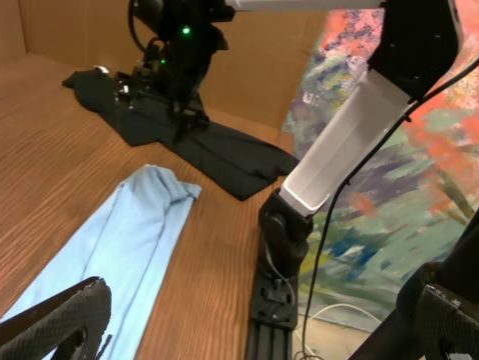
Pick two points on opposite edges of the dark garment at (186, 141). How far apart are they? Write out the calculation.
Real size ~ 54.1 cm
Edges: (75, 93), (275, 180)
Size in pixels = sqrt((275 - 75)**2 + (180 - 93)**2) = 218 px
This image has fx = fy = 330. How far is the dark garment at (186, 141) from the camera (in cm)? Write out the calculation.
Distance from the camera = focal length * real size / size in pixels = 330 * 54.1 / 218 = 81.9 cm
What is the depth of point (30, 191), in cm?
52.8
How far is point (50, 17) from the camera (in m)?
0.856
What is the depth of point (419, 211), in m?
1.127
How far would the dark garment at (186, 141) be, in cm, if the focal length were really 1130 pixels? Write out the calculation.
Distance from the camera = focal length * real size / size in pixels = 1130 * 54.1 / 218 = 280.4 cm
